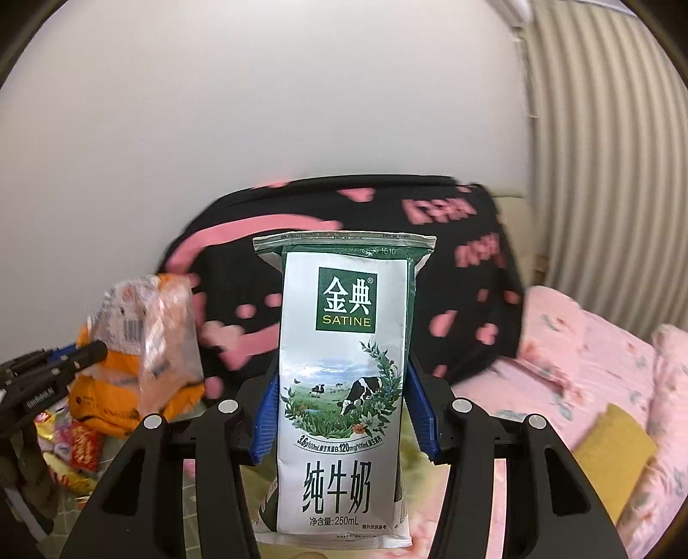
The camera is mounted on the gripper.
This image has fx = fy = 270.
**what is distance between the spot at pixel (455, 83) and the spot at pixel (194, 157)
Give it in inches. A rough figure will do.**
about 32in

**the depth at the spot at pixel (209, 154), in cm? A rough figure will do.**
about 34cm

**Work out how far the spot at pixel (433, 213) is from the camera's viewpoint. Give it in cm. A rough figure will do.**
about 57cm

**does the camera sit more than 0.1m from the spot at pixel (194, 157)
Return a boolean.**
true

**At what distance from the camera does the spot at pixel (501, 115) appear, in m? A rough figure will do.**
about 0.86m

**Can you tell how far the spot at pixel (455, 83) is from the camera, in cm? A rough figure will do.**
about 62cm

